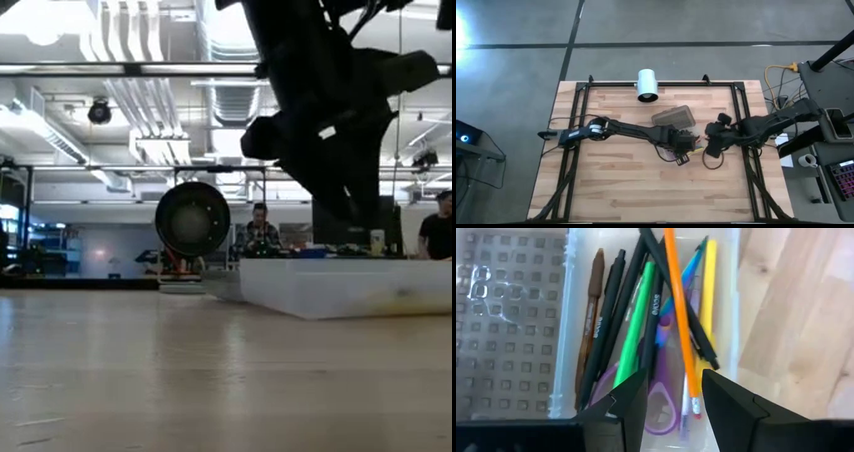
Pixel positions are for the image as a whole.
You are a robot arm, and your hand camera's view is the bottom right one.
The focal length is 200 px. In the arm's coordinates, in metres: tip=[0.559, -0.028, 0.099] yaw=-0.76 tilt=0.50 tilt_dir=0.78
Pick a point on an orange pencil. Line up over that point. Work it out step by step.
Orange pencil: pixel (678, 315)
Going straight down, the gripper lands at: (666, 375)
Gap right in the image ~ 0.008 m
Gap up in the image ~ 0.048 m
Image right, in the arm's axes = (cos(yaw), sin(yaw)) = (cos(-0.76), sin(-0.76)) = (0.725, -0.689)
Image up, in the arm's axes = (-sin(yaw), cos(yaw)) = (0.689, 0.725)
Move = gap right * image right + gap up * image up = 0.008 * (0.725, -0.689) + 0.048 * (0.689, 0.725) = (0.039, 0.029) m
Goal = tip + move = (0.559, -0.028) + (0.039, 0.029) = (0.598, 0.001) m
Length of the move = sqrt(0.039**2 + 0.029**2) = 0.049 m
Lined up before moving (within 0.02 m)? 0.049 >= 0.02, so no
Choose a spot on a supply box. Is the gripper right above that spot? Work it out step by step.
Supply box: pixel (730, 308)
Going straight down, the gripper lands at: (666, 375)
Gap right in the image ~ 0.060 m
Gap up in the image ~ 0.063 m
Image right, in the arm's axes = (cos(yaw), sin(yaw)) = (cos(-0.76), sin(-0.76)) = (0.725, -0.689)
Image up, in the arm's axes = (-sin(yaw), cos(yaw)) = (0.689, 0.725)
Move = gap right * image right + gap up * image up = 0.060 * (0.725, -0.689) + 0.063 * (0.689, 0.725) = (0.087, 0.004) m
Goal = tip + move = (0.559, -0.028) + (0.087, 0.004) = (0.646, -0.024) m
Length of the move = sqrt(0.087**2 + 0.004**2) = 0.087 m
Lined up (within 0.02 m)? 0.087 >= 0.02, so no
